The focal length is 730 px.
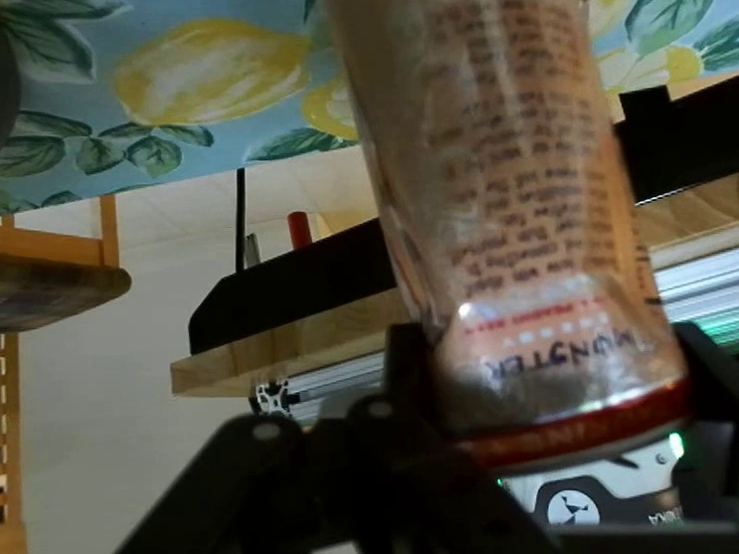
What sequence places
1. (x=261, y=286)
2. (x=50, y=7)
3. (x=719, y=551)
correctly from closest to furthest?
(x=719, y=551) < (x=50, y=7) < (x=261, y=286)

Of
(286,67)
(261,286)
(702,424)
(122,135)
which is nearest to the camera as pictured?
(702,424)

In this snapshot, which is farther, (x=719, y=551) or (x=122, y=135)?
(x=122, y=135)

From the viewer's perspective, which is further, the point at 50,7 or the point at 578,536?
the point at 50,7

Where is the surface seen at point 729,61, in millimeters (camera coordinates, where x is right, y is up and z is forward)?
(178, 107, 350)

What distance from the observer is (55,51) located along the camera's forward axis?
0.268 m

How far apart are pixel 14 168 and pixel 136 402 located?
2374 millimetres

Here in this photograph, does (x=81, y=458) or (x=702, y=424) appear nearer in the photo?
(x=702, y=424)

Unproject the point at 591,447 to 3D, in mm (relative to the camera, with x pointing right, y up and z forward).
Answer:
(40, -31, 130)

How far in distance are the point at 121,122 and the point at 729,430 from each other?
278 millimetres

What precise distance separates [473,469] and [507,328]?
43 mm

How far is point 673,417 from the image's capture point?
0.133m

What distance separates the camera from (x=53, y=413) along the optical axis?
2518 mm

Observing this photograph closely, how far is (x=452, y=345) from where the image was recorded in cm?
14.1

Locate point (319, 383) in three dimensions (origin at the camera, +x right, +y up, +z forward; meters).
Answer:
(-0.042, -0.091, 0.627)

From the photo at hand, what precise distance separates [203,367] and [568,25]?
0.526m

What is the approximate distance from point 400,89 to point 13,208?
31.0cm

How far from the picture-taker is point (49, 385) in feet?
8.311

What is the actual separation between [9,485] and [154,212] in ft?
3.061

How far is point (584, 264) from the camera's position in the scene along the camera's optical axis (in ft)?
0.445

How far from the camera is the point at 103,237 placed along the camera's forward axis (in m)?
1.599

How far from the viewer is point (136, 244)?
2.583 metres

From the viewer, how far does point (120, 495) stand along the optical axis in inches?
99.06
